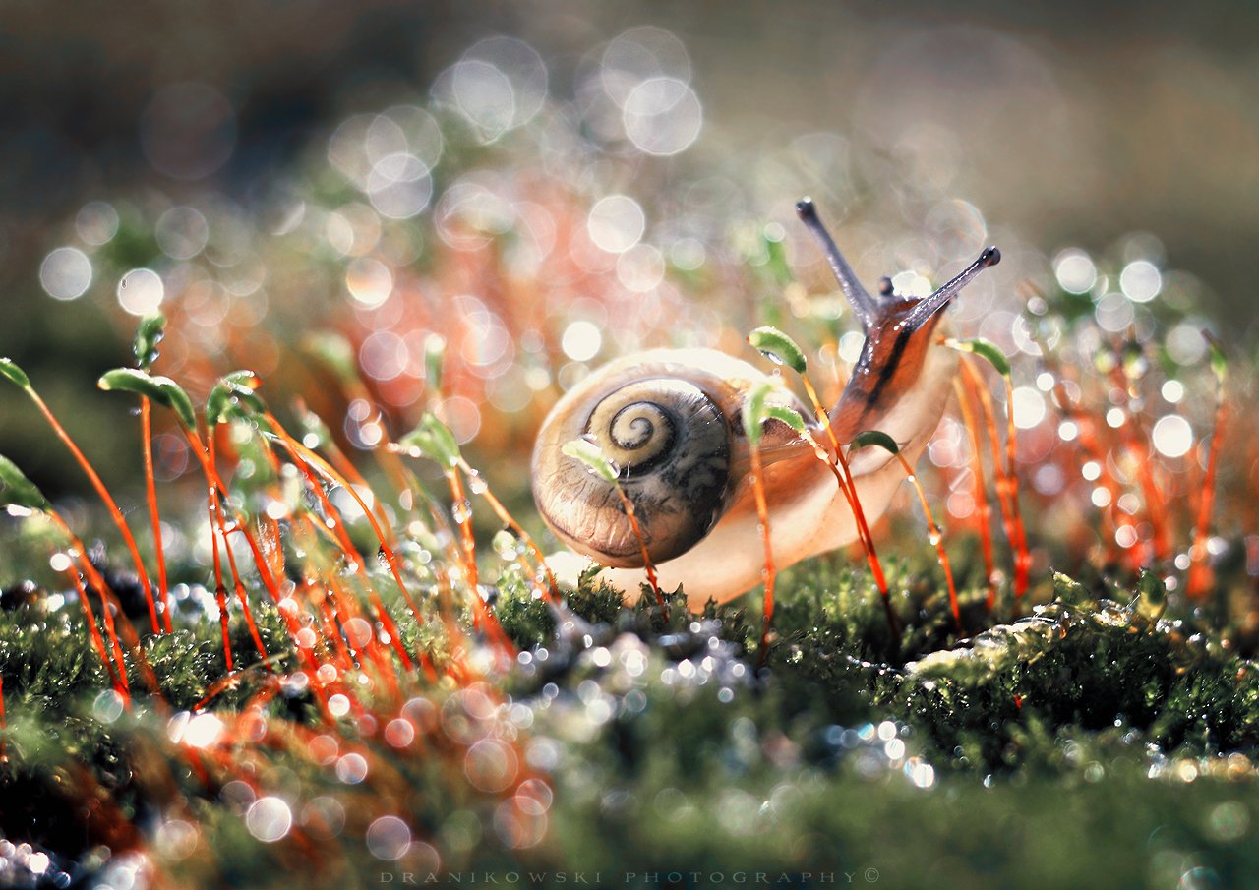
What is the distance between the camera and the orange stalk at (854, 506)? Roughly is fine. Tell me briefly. Estimated at 6 centimetres.
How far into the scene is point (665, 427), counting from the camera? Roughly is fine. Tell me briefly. Around 6 centimetres.
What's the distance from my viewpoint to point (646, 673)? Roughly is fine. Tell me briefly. Somewhere near 6 centimetres.
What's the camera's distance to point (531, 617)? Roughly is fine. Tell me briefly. Estimated at 6 centimetres.
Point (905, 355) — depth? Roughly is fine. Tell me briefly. Approximately 7 centimetres.
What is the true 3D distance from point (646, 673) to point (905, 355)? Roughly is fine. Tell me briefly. 2 centimetres
